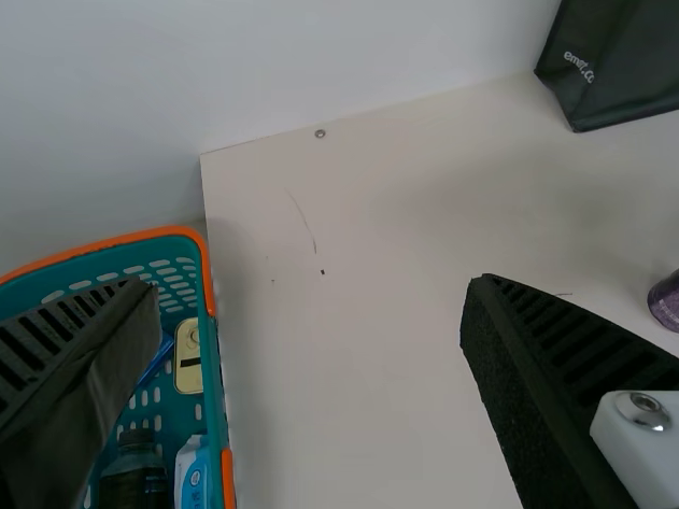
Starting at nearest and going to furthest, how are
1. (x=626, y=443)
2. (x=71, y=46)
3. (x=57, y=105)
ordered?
(x=626, y=443), (x=71, y=46), (x=57, y=105)

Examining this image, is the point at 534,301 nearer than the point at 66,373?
No

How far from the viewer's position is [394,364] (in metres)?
0.43

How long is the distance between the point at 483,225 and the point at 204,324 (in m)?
0.33

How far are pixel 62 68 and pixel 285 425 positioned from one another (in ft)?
1.41

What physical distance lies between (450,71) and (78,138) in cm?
48.3

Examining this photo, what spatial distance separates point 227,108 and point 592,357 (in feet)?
1.72

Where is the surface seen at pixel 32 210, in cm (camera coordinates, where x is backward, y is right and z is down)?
(-58.2, -43.0, -6.2)

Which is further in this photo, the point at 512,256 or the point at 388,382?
the point at 512,256

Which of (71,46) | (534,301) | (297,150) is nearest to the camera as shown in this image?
(534,301)

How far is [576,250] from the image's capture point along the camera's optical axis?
46.3 centimetres

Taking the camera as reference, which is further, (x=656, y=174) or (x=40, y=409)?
(x=656, y=174)

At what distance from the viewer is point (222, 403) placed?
0.40 meters

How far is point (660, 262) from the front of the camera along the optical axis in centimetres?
44.6

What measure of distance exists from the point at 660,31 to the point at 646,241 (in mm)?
225

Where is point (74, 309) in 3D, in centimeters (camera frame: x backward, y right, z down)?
(-9.4, -6.0, 1.2)

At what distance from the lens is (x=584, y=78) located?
19.74 inches

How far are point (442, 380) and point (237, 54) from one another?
0.41 m

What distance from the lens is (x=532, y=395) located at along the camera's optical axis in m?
0.08

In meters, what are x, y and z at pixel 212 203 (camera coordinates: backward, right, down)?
(-0.542, -0.164, -0.066)

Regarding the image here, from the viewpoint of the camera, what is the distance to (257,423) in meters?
0.42

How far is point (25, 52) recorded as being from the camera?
407 millimetres

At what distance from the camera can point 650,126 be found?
1.731 feet
